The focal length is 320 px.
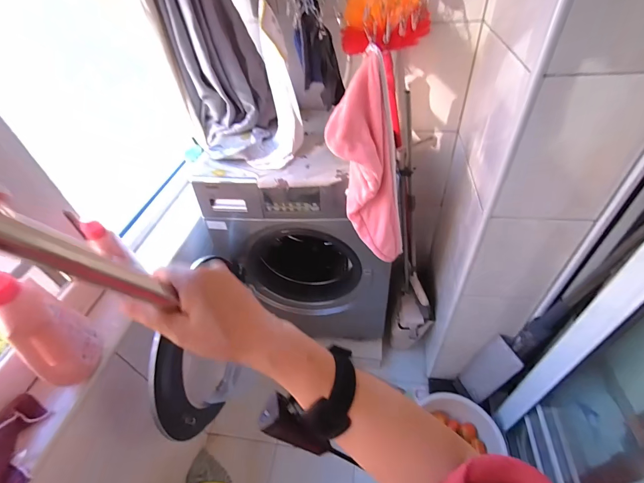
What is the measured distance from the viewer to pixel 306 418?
27.9 centimetres

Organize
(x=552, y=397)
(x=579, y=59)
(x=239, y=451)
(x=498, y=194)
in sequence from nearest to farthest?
(x=579, y=59)
(x=498, y=194)
(x=552, y=397)
(x=239, y=451)

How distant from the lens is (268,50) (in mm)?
807

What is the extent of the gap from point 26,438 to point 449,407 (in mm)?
1228

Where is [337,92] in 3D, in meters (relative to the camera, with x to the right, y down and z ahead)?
(0.034, -0.331, 0.710)

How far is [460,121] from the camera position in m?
0.982

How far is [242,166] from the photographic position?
35.59 inches

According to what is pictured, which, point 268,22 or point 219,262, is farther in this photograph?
point 219,262

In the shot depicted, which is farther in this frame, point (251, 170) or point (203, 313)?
point (251, 170)

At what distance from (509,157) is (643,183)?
24.0cm

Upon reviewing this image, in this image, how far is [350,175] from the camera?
82.0 centimetres

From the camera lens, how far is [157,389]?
721mm

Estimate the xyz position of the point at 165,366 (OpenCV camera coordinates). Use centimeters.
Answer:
(-35.8, 28.5, 73.2)

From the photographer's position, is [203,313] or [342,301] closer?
[203,313]

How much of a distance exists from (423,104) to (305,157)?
1.275 feet

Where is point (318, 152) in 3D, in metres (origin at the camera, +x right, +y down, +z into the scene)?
(-0.010, -0.265, 0.951)

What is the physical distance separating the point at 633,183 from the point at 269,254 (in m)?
1.114

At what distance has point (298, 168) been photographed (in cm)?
88.9

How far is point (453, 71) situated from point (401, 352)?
3.583 ft

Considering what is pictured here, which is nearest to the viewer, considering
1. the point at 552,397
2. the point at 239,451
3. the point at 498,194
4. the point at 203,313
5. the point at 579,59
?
the point at 203,313

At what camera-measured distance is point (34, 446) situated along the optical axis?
0.635 meters

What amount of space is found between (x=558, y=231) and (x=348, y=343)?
0.913 metres

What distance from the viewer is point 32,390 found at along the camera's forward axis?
0.726m
